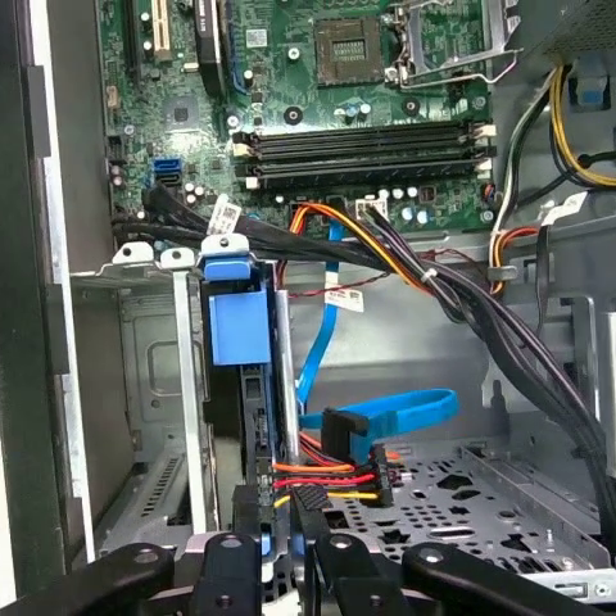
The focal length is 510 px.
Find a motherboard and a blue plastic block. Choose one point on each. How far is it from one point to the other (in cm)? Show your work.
Motherboard: pixel (273, 105), depth ≈ 32.6 cm
Blue plastic block: pixel (239, 315), depth ≈ 18.8 cm
Gap in the image plane ≈ 13.5 cm
Depth gap = 32.6 - 18.8 = 13.8 cm
Straight-line distance = √(gap in the image plane² + depth gap²) = √(13.5² + 13.8²) = 19.3 cm
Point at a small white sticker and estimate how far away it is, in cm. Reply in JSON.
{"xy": [256, 37], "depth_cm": 32.5}
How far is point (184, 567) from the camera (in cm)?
11.1
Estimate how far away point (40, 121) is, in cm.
17.7
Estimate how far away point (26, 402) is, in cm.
17.4
